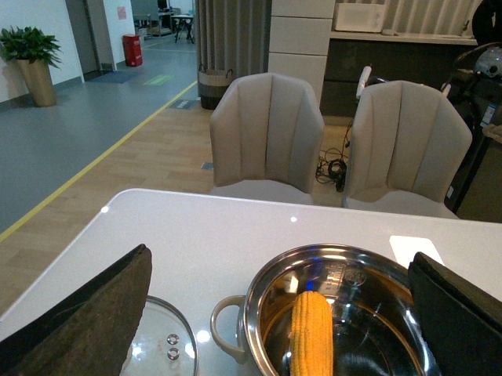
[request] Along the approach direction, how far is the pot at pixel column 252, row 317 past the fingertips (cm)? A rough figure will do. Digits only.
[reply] 15
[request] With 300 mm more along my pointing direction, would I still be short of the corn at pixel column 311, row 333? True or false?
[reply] false
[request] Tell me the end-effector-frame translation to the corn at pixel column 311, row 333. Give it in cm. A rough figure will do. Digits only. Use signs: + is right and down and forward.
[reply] (+6, +25, +15)
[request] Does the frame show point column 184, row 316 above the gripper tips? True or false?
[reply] false
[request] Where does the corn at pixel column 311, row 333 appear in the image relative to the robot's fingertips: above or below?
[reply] below
